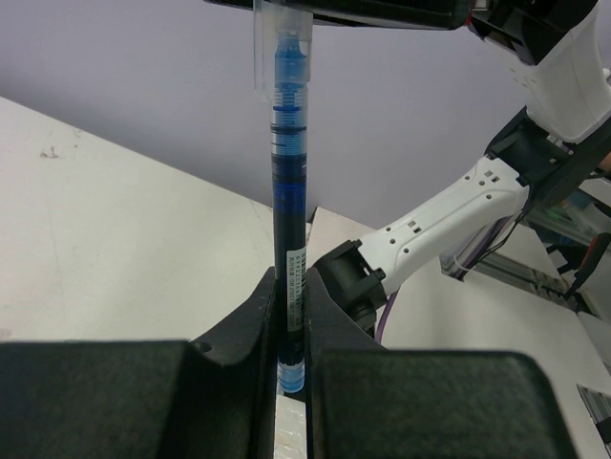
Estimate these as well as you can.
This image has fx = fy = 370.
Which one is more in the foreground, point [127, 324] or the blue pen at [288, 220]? the blue pen at [288, 220]
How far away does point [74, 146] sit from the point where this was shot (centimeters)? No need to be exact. 62 centimeters
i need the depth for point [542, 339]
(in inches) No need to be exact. 27 inches
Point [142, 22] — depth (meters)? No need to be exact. 0.59 meters
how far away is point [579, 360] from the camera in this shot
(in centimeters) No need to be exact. 69 centimeters
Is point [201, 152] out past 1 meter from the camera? no
